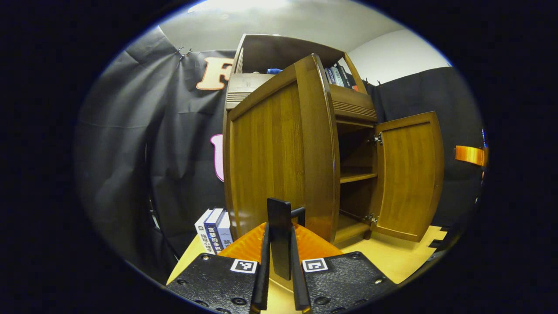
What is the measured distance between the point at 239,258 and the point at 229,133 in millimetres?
316

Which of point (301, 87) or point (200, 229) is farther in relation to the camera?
point (200, 229)

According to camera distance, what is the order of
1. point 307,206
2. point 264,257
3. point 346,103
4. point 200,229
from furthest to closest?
1. point 346,103
2. point 200,229
3. point 307,206
4. point 264,257

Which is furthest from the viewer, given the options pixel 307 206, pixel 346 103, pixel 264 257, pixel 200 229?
pixel 346 103

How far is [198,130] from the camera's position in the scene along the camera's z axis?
62.4 centimetres

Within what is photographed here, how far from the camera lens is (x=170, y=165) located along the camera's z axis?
509 mm

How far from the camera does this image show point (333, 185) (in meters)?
0.120

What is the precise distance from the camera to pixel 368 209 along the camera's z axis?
503 millimetres

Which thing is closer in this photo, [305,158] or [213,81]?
[305,158]

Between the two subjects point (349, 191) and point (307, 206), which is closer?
point (307, 206)

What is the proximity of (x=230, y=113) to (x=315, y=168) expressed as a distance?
284mm

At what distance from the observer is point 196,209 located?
617 millimetres

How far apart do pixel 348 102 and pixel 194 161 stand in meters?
0.750

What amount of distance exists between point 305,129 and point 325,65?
840mm

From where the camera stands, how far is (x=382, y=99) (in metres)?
0.973

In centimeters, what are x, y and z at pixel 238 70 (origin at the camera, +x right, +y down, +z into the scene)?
(-18.6, -47.2, 50.9)

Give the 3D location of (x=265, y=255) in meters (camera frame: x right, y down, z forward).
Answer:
(-0.009, 0.076, 0.075)

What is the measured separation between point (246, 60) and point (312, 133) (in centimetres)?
80.2

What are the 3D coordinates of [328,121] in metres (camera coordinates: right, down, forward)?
(0.049, -0.041, 0.124)

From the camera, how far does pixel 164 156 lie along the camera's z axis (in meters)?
0.478

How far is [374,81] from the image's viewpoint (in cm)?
99.9

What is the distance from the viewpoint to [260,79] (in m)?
0.347

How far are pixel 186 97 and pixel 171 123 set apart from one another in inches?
7.69
